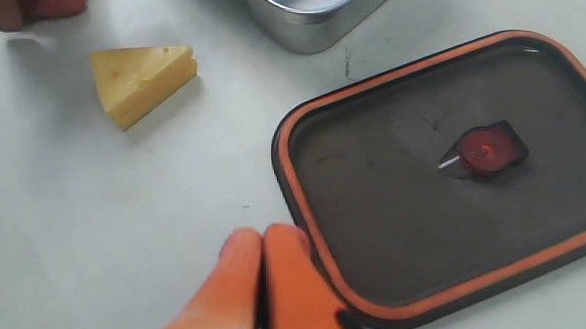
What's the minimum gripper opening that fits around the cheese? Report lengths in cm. about 6 cm
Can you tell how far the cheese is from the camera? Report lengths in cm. about 33 cm
